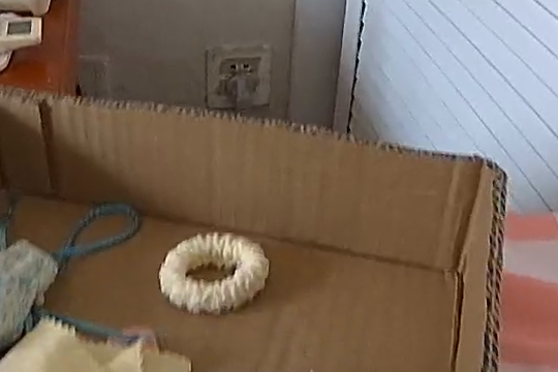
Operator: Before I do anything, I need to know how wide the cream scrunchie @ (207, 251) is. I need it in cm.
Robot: Around 4.6 centimeters.
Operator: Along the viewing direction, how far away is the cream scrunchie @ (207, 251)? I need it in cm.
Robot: Around 34.5 centimeters.
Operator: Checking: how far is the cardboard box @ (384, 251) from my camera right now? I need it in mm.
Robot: Around 359 millimeters.
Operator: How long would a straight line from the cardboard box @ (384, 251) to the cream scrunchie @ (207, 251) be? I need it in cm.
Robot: Around 8.4 centimeters.
